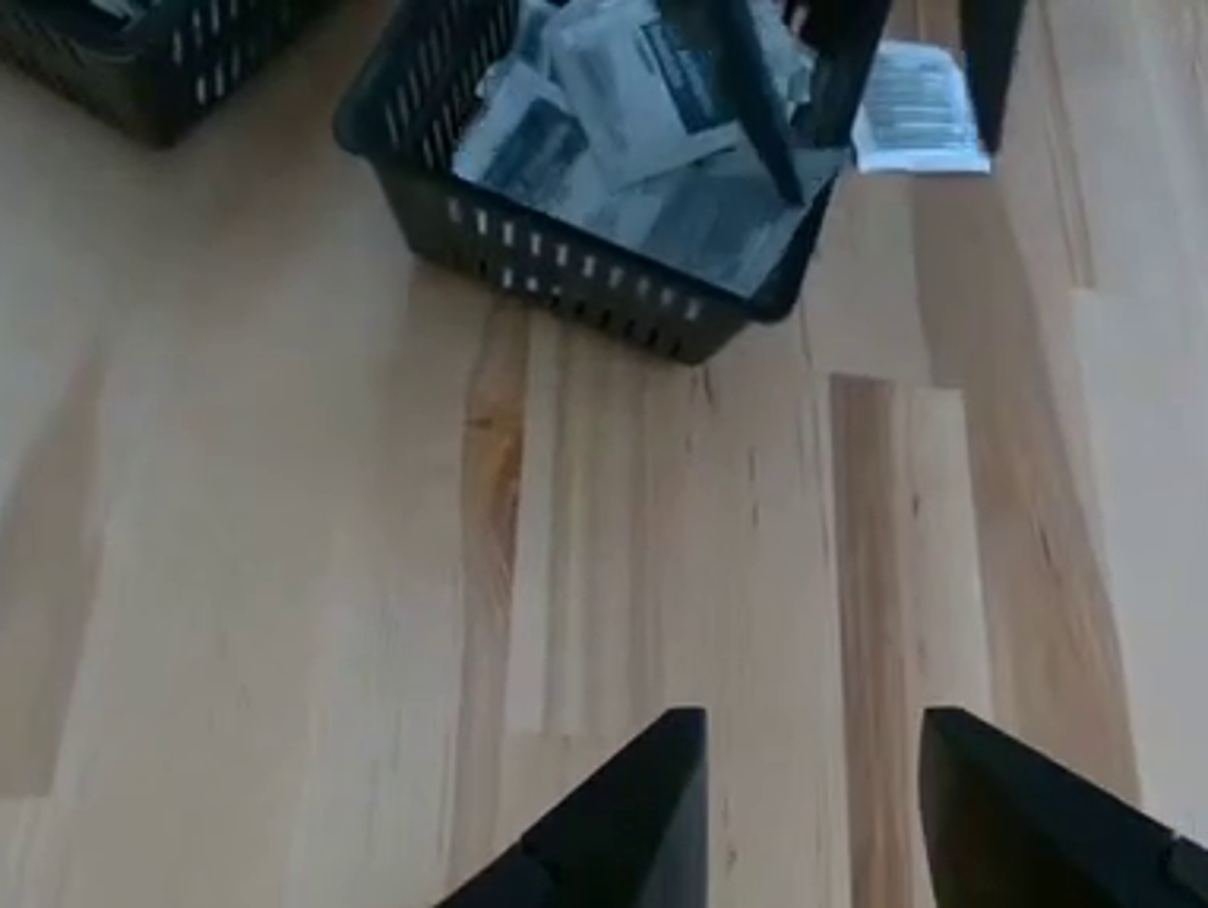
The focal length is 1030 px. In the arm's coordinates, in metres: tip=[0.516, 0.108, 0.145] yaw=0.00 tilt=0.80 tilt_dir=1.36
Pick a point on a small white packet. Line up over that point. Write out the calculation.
Small white packet: at (918, 124)
Where the gripper would land: (644, 896)
Offset right in the image ≈ 0.082 m
Offset up in the image ≈ 0.256 m
Image right, in the arm's axes = (cos(yaw), sin(yaw)) = (cos(0.00), sin(0.00)) = (1.000, 0.000)
Image up, in the arm's axes = (-sin(yaw), cos(yaw)) = (0.000, 1.000)
Move = offset right × image right + offset up × image up = 0.082 × (1.000, 0.000) + 0.256 × (0.000, 1.000) = (0.082, 0.256) m
New position = tip + move = (0.516, 0.108) + (0.082, 0.256) = (0.598, 0.364) m
Distance to move = √(0.082² + 0.256²) = 0.269 m
Lined up to begin with (within 0.02 m)? 0.269 ≥ 0.02, so no
